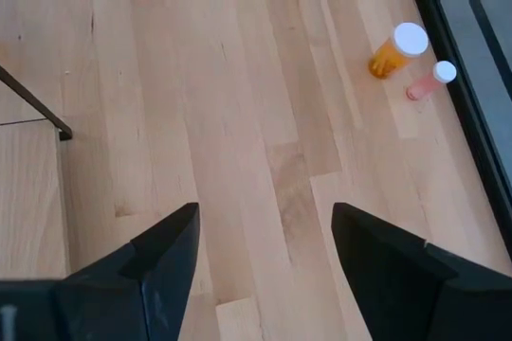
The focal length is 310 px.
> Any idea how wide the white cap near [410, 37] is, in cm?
The true width of the white cap near [410, 37] is 4.5 centimetres.
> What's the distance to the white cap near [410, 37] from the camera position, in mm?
The camera sees the white cap near [410, 37] at a depth of 375 millimetres.
